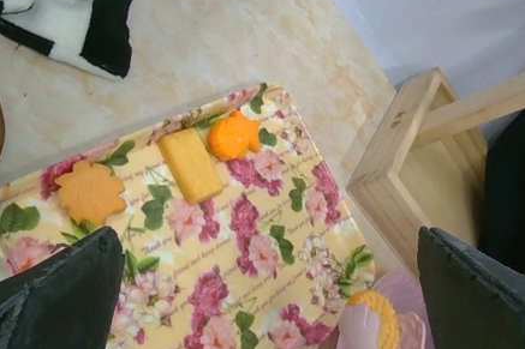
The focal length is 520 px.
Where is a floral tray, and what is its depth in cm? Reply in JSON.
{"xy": [249, 263], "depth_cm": 41.2}
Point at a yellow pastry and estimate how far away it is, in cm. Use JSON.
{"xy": [189, 161], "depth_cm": 39.3}
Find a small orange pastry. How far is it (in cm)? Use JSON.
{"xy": [234, 131], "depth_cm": 42.6}
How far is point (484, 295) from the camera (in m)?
0.098
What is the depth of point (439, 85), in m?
0.653
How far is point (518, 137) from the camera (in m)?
0.670
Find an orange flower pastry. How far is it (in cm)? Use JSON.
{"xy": [90, 185], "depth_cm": 33.2}
